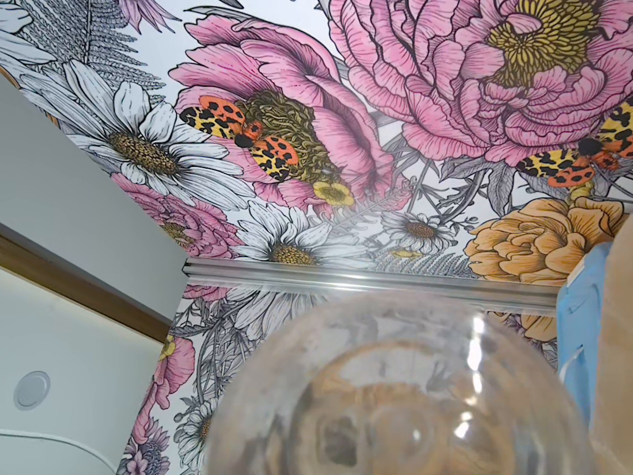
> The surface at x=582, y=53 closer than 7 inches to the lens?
no
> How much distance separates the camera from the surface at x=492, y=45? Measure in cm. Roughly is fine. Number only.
34
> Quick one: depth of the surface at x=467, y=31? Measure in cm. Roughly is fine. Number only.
33
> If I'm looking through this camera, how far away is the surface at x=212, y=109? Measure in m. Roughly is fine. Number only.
0.51
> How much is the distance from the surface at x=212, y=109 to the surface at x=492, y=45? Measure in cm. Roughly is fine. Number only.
33
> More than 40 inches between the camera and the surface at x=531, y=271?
no
